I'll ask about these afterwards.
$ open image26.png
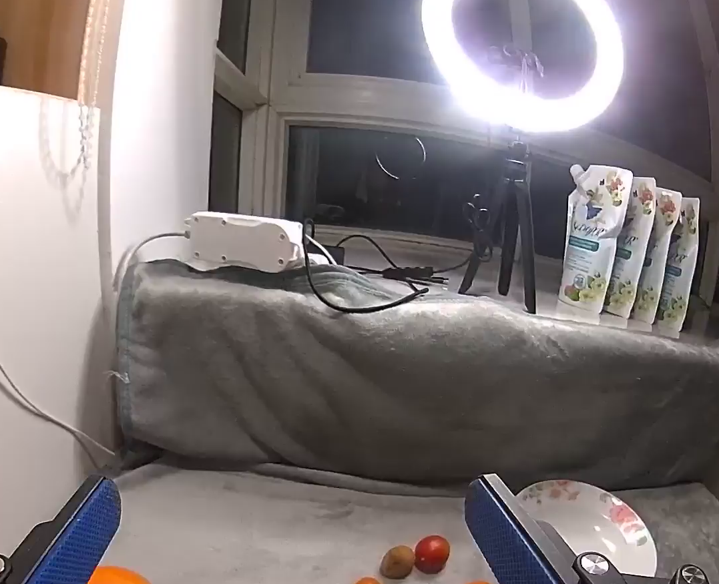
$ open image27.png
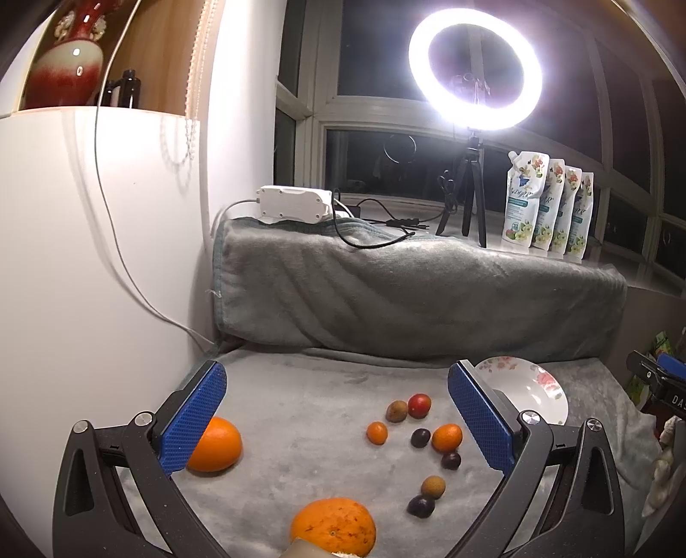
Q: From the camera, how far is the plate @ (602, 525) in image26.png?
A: 13.3 inches
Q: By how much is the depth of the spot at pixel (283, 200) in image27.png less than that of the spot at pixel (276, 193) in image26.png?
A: 27.8 inches
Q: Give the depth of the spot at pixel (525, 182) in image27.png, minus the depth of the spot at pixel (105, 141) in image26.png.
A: 4.7 inches
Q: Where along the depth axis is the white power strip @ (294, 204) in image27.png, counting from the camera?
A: 15.4 inches
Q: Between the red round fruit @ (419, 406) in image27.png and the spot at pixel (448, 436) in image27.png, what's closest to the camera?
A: The spot at pixel (448, 436) in image27.png
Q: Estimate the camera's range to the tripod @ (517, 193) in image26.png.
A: 18.7 inches
